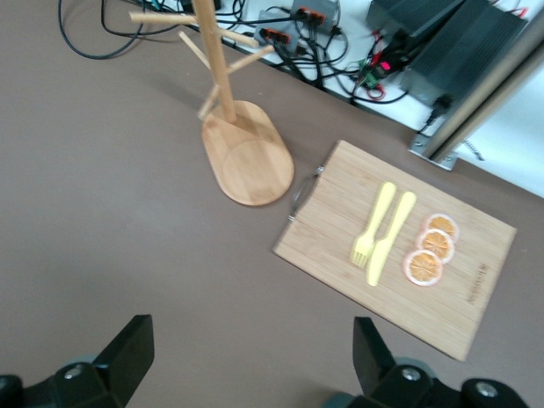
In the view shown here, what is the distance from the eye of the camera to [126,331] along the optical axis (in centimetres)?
13.1

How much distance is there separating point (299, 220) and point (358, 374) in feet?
1.426

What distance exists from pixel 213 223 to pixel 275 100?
271 mm

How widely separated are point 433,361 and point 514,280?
19.4 centimetres

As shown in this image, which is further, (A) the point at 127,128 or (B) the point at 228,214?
(A) the point at 127,128

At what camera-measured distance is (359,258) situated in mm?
549

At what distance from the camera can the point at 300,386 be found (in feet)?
1.663

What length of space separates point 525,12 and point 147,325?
3.180 ft

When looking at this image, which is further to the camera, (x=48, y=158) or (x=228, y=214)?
(x=48, y=158)

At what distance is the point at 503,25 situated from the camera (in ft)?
2.150

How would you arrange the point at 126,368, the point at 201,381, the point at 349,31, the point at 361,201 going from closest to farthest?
the point at 126,368, the point at 201,381, the point at 361,201, the point at 349,31

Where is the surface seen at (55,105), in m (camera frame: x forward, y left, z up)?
(0.673, 0.428, 0.196)

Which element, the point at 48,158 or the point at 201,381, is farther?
the point at 48,158

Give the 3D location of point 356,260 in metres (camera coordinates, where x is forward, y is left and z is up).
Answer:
(0.549, -0.136, -0.092)

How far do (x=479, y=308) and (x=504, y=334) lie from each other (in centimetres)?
5.9

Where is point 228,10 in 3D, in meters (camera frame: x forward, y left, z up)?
(0.754, 0.097, 0.427)

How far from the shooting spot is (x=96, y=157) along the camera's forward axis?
0.635 meters

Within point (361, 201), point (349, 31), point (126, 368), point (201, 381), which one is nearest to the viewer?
point (126, 368)

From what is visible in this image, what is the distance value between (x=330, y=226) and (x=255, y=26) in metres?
0.472

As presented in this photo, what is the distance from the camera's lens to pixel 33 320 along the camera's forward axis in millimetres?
543

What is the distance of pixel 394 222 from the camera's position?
1.850 feet

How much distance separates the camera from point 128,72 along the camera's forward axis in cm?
69.6

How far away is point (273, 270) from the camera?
1.849 ft
